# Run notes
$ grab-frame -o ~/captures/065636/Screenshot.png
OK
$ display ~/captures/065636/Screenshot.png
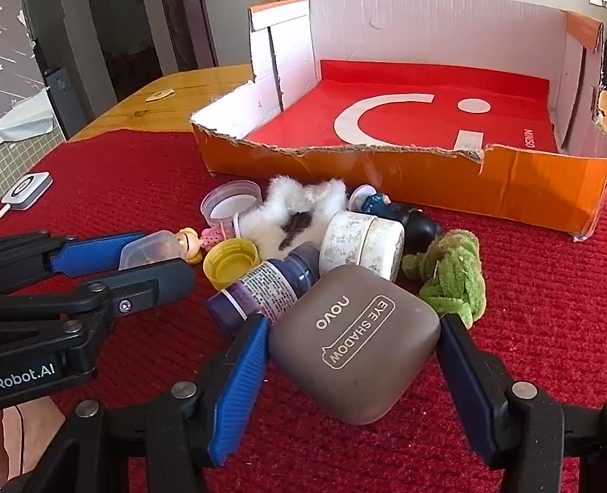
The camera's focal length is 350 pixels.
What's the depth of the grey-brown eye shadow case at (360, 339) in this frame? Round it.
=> roughly 0.10m
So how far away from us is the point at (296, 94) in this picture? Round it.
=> roughly 0.35m
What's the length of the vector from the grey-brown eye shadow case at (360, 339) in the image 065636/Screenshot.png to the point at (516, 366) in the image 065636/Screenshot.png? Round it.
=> roughly 0.07m
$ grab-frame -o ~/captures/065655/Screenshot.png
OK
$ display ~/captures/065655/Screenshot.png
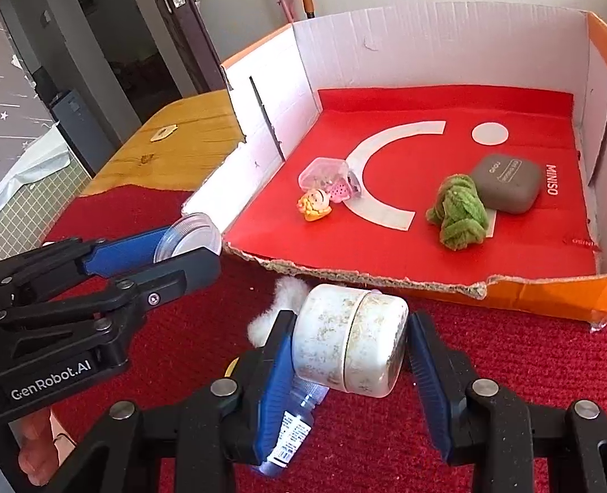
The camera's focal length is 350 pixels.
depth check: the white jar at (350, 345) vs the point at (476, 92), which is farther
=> the point at (476, 92)
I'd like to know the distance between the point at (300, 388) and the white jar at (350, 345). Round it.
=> roughly 0.08m
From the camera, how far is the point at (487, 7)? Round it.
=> roughly 0.20m
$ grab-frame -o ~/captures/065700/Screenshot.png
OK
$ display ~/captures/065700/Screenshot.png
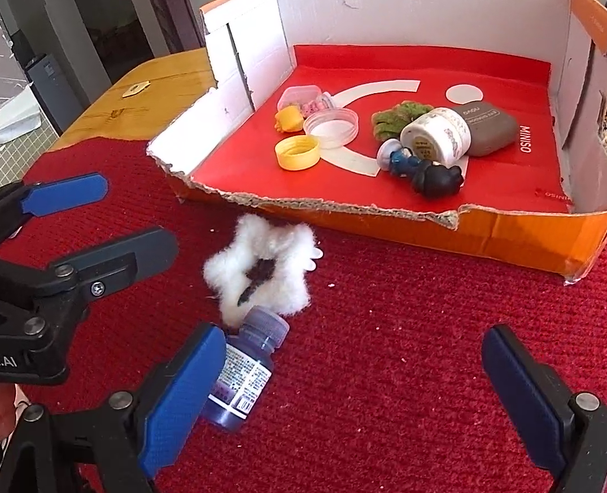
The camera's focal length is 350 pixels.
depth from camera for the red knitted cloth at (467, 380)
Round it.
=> roughly 0.13m
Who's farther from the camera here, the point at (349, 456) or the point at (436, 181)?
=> the point at (436, 181)
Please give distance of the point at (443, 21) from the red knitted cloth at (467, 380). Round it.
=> roughly 0.28m
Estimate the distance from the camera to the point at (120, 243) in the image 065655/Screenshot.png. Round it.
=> roughly 0.17m
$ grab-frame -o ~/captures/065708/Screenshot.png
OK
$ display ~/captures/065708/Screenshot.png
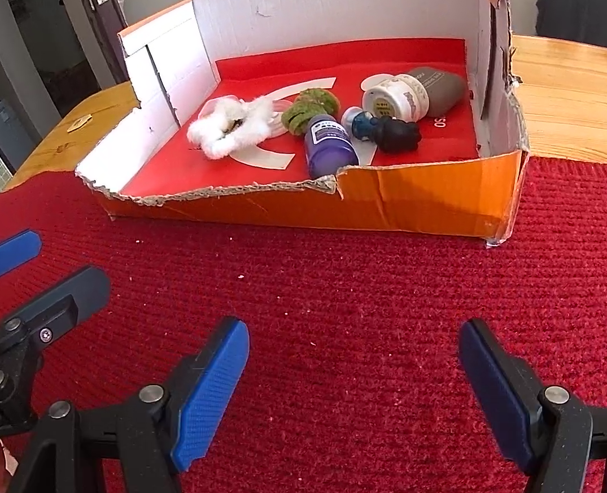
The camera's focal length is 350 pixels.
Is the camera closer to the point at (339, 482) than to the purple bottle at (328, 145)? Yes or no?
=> yes
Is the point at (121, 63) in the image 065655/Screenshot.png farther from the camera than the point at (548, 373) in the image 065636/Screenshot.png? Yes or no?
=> yes
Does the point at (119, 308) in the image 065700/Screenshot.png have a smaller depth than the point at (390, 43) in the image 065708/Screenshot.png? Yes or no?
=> yes
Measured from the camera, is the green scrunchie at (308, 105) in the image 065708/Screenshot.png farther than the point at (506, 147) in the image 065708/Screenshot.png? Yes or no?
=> yes
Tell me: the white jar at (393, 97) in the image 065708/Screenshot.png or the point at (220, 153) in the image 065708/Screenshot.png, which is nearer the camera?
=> the white jar at (393, 97) in the image 065708/Screenshot.png
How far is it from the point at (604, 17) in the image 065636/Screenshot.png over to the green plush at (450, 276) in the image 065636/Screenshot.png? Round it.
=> roughly 1.37m
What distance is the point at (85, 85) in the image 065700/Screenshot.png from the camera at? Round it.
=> roughly 2.10m
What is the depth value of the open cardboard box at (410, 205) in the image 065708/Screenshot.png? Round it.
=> roughly 0.14m
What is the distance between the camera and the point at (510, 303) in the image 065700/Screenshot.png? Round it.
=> roughly 0.15m
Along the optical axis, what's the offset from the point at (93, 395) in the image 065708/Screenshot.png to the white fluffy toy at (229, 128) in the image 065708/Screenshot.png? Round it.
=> roughly 0.09m
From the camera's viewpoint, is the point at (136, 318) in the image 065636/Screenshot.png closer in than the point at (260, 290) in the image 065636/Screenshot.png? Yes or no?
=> no
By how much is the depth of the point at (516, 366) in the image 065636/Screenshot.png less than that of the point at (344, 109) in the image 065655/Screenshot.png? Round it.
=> 0.23m
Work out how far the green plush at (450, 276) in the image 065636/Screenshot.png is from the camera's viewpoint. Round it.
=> roughly 0.13m
